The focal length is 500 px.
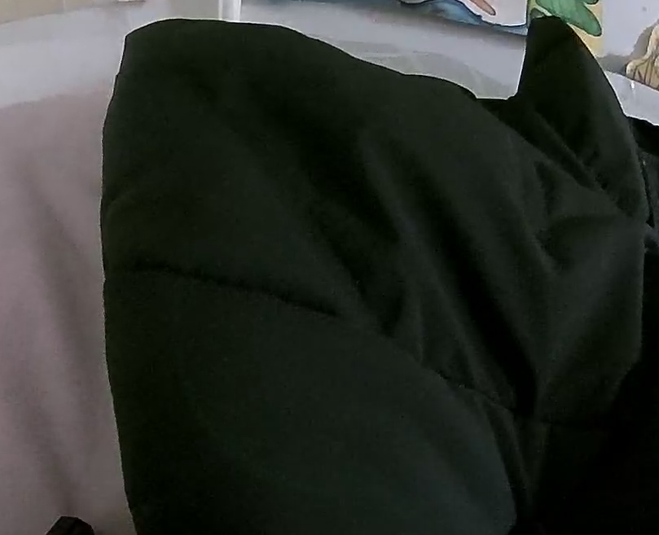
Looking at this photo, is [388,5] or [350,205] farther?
[388,5]

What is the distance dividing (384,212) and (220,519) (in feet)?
0.215

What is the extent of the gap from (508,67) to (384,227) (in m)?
0.320

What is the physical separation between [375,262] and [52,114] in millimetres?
171

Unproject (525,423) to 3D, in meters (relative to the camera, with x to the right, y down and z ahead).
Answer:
(0.046, 0.034, 0.105)

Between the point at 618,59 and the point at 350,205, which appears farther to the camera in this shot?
the point at 618,59

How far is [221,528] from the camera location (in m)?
0.068

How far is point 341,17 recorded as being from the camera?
1.106 ft

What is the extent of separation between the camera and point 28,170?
0.143 meters

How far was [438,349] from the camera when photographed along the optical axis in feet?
0.321

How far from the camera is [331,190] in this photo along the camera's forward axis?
0.104m

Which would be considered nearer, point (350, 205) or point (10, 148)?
point (350, 205)

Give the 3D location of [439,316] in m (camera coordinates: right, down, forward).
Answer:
(0.022, 0.009, 0.099)

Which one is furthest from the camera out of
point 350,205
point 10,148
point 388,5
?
point 388,5

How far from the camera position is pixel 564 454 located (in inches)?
4.26

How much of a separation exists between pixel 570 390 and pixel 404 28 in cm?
30.8

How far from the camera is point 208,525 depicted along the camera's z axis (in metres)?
0.069

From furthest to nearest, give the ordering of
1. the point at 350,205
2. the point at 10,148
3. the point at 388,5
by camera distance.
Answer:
the point at 388,5
the point at 10,148
the point at 350,205

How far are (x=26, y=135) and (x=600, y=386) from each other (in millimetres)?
211

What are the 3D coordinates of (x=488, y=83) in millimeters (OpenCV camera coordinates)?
(122, -148, 360)

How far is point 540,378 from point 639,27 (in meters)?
0.382

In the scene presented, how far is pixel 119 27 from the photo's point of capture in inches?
13.17

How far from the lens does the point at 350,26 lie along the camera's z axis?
0.340 metres
